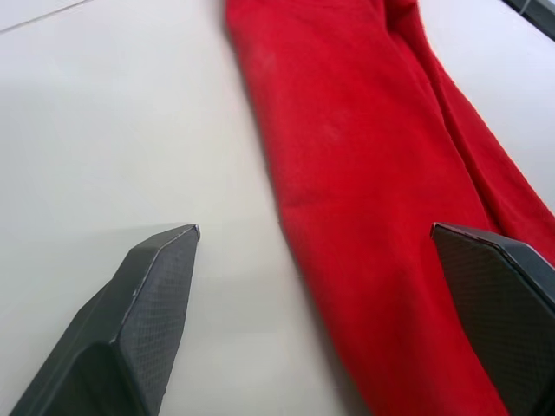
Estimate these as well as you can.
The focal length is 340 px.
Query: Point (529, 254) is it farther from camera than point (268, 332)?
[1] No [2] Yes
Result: 1
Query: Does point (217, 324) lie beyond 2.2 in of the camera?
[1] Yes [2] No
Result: 1
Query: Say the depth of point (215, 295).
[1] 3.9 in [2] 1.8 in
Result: 1
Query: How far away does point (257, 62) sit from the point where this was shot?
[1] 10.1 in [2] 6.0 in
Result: 2
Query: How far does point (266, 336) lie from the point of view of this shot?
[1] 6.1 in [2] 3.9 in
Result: 2
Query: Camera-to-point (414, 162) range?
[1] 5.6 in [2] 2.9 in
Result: 1
